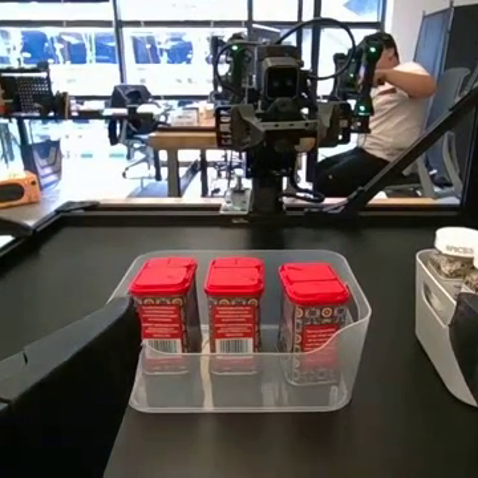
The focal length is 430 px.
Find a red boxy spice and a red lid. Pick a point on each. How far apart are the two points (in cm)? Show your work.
Red boxy spice: at (315, 316), depth ≈ 31.1 cm
Red lid: at (233, 280), depth ≈ 32.7 cm
Offset across the image ≈ 6.5 cm
Depth offset = 32.7 - 31.1 = 1.6 cm
Total distance = √(offset across the image² + depth offset²) = √(6.5² + 1.6²) = 6.7 cm
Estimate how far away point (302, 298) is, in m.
0.311
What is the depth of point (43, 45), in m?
3.086
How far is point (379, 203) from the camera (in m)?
0.663
